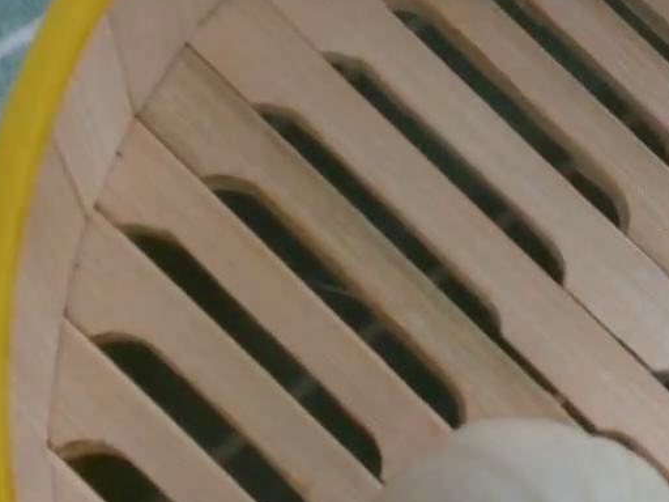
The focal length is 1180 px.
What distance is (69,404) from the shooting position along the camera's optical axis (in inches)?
6.88

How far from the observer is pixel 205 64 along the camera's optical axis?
19.5 centimetres

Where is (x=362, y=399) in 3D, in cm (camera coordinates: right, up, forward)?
(0.4, -2.3, 18.0)

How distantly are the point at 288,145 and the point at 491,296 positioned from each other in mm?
41

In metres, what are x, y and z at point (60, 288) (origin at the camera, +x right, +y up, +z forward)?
(-0.039, -0.006, 0.175)

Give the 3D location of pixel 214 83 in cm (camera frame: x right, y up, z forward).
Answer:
(-1.9, 2.7, 19.5)

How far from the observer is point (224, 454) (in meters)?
0.18

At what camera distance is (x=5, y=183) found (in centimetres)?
14.2

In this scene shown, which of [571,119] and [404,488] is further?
[571,119]

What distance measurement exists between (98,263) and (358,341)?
41 millimetres

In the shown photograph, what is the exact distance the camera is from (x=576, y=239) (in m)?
0.19

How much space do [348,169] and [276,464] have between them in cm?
4.9

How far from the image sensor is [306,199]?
0.624 feet

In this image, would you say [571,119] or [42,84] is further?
[571,119]

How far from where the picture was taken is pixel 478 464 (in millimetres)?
141

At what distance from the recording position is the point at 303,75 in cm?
19.6

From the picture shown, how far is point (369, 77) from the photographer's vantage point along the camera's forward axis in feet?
0.66

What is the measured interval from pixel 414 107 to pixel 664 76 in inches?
1.73

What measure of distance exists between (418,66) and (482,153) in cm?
1.8

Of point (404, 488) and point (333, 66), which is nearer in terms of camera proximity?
point (404, 488)

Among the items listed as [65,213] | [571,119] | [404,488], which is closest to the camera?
[404,488]

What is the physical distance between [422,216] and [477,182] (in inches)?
0.50

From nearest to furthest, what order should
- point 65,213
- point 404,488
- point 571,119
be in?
point 404,488 < point 65,213 < point 571,119
